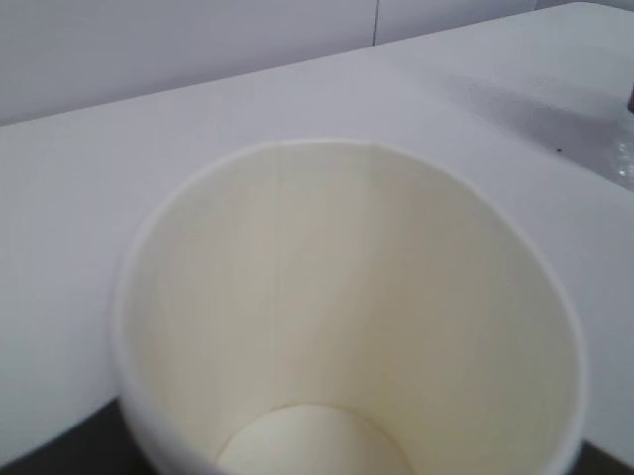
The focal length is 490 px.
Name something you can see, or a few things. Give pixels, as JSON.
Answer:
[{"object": "cup", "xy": [347, 317]}]

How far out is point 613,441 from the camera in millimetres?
137

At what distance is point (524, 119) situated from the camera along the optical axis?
0.326 m

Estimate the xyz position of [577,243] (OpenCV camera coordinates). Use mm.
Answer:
(113, 10, 213)

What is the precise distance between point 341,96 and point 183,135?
11.9 centimetres

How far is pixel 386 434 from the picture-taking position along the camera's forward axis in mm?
143

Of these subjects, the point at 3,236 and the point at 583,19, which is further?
the point at 583,19

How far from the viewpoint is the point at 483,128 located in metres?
0.311

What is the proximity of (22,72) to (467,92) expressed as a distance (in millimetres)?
293

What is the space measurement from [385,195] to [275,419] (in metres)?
0.077

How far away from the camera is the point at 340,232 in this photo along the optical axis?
0.119 metres

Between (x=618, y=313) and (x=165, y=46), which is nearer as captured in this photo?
(x=618, y=313)

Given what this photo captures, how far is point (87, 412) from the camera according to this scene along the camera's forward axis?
13.8 cm

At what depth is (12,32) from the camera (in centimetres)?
27.4

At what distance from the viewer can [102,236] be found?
20.4cm

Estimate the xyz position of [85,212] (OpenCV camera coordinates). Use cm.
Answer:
(-10.3, -0.4, 21.8)

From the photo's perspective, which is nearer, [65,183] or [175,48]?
[65,183]

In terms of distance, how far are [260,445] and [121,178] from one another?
0.157m
